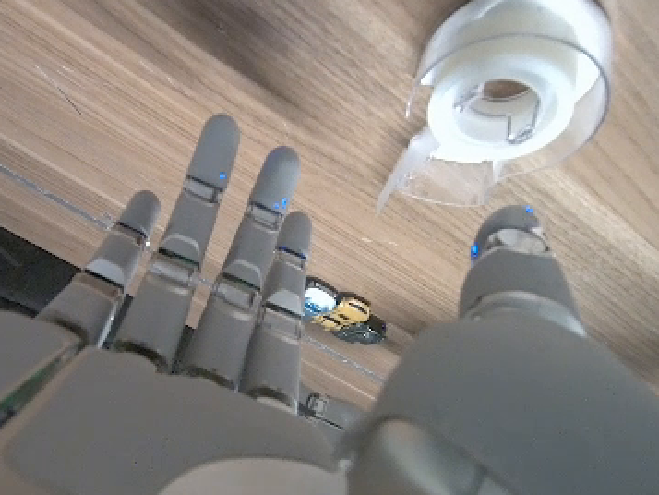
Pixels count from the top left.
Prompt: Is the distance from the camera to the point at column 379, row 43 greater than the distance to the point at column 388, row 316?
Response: No

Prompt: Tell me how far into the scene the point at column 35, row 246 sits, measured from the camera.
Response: Looks like 0.622 m.

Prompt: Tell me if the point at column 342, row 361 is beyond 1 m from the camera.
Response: No

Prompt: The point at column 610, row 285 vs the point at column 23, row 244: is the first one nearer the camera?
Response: Yes

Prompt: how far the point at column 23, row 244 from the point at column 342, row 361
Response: Straight line: 0.562 m.

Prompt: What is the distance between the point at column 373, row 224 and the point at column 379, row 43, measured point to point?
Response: About 0.118 m.

